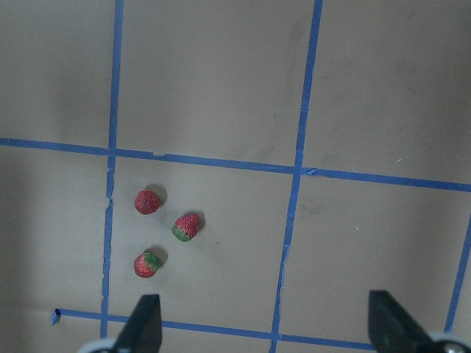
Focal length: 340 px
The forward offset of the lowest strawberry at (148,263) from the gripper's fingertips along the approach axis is 10.7 inches.
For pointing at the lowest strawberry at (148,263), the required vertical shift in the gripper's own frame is down.
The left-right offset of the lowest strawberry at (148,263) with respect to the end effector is 5.1 inches to the left.
